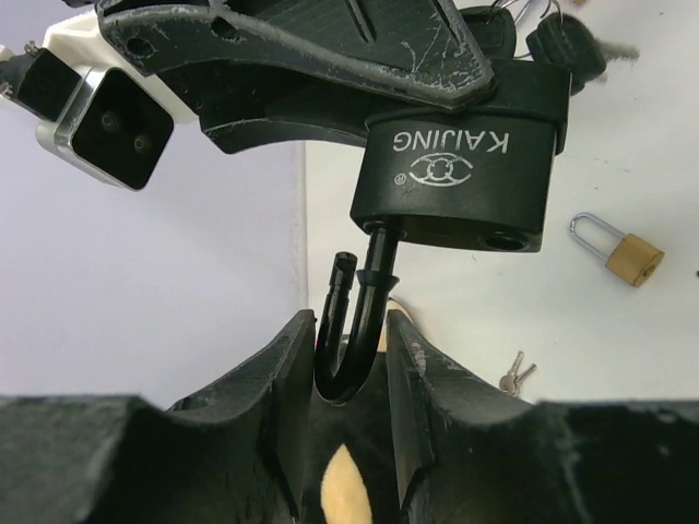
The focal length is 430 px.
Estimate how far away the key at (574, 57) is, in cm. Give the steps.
Physical span ~ 2.3 cm
Edges: (540, 23), (595, 78)
Span in pixels = sqrt((595 - 540)**2 + (78 - 23)**2) = 78 px
Depth = focal length * physical span / span in pixels = 430 * 2.3 / 78 = 12.7 cm
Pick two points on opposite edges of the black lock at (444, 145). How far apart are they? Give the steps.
Physical span ~ 5.1 cm
Edges: (370, 131), (550, 167)
Span in pixels = sqrt((550 - 370)**2 + (167 - 131)**2) = 184 px
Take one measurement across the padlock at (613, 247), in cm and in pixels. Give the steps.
Physical span ~ 7.5 cm
Edges: (571, 220), (652, 272)
Span in pixels = sqrt((652 - 571)**2 + (272 - 220)**2) = 96 px
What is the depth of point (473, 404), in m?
0.070
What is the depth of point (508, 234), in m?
0.106
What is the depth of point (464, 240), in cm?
11.7
